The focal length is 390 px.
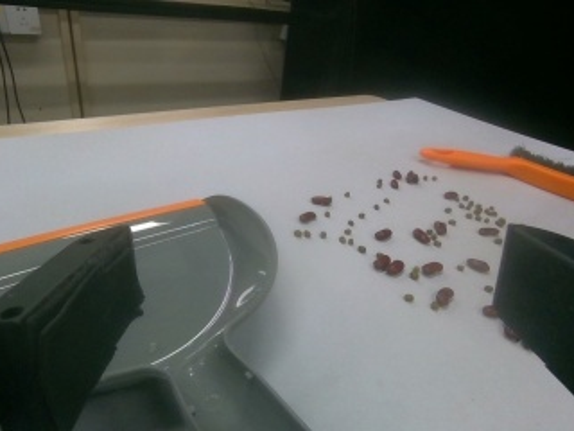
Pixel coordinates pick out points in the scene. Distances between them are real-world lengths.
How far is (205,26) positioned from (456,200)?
4.721 ft

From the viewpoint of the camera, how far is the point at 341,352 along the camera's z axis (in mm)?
197

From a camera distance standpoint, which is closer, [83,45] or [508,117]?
[508,117]

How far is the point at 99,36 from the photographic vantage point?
130.9cm

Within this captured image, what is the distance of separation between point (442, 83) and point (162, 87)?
1.034m

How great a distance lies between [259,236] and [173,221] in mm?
67

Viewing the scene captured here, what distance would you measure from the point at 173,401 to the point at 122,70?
1498mm

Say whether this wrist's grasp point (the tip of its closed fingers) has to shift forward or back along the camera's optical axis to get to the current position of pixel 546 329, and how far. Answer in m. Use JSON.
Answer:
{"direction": "back", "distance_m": 0.034}

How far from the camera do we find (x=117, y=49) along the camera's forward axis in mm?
1363

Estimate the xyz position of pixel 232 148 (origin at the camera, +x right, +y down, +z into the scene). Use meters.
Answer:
(-0.057, -0.070, 0.404)

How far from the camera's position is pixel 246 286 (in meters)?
0.228

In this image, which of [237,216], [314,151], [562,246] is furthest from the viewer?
[314,151]

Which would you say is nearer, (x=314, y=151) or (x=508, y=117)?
(x=314, y=151)

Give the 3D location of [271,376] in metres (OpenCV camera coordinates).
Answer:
(-0.007, 0.074, 0.179)

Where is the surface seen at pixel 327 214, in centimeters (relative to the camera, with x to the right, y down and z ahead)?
(3.2, -0.1, 31.1)

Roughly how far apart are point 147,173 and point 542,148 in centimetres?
53.9

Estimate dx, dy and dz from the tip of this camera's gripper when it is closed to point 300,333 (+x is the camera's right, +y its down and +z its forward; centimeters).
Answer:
(0.0, 5.4, 9.1)

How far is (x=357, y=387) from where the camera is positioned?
7.12 inches

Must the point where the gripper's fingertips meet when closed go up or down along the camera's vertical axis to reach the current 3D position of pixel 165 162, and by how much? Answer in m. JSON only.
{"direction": "up", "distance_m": 0.056}

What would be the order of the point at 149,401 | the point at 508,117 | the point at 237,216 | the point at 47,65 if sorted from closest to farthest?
1. the point at 149,401
2. the point at 237,216
3. the point at 508,117
4. the point at 47,65

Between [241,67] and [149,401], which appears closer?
[149,401]

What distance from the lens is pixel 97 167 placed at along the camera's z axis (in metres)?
0.329

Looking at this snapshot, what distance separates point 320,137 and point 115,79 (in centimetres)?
122.0

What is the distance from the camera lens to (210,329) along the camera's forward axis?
0.196m

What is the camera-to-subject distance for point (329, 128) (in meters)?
0.503

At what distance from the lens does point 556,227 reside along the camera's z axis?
34.9 cm

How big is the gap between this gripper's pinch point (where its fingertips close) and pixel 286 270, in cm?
13.6
